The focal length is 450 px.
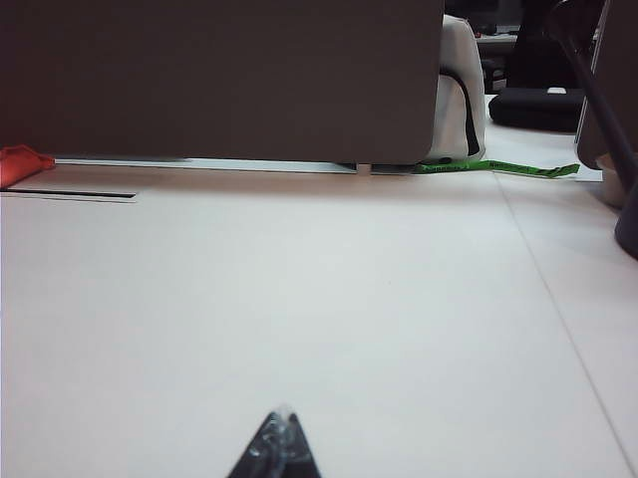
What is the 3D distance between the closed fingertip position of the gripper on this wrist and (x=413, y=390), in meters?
0.24

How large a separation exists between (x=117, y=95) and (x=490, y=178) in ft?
1.98

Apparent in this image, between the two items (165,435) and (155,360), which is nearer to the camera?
(165,435)

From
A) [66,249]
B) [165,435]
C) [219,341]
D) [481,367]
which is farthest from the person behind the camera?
[66,249]

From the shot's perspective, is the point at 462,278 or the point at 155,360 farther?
the point at 462,278

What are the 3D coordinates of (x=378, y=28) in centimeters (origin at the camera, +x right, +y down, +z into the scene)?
(7.4, -28.8, 62.5)

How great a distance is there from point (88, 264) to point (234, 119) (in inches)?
13.12

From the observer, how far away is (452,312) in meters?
0.40

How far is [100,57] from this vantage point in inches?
27.56

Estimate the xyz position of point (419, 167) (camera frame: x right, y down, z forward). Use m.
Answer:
(0.154, -0.114, 0.737)

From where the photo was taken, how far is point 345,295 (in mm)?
425

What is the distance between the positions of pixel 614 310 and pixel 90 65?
0.77 metres

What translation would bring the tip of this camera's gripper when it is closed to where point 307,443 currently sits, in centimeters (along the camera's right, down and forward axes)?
(-0.2, 9.0, 18.4)

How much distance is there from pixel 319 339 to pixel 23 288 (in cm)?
30.5

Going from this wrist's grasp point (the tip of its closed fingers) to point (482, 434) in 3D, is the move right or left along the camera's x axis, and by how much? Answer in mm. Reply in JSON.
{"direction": "right", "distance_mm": 107}

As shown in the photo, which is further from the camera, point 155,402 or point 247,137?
point 247,137

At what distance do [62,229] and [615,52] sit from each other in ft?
2.47

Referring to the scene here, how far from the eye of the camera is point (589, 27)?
0.61 meters

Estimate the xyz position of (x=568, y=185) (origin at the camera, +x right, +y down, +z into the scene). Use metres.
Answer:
(0.357, -0.076, 0.667)

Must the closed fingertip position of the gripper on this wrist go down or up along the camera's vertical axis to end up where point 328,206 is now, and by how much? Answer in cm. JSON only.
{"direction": "up", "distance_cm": 8.0}

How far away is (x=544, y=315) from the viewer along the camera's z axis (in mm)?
392

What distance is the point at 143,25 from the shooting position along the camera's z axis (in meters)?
0.67

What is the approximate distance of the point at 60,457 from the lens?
275mm

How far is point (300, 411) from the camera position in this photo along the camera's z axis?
0.994 ft

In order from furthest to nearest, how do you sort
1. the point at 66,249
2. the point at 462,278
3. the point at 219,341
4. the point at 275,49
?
the point at 275,49, the point at 66,249, the point at 462,278, the point at 219,341

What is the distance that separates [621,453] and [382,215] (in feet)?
1.22

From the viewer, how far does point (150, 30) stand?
67.0 centimetres
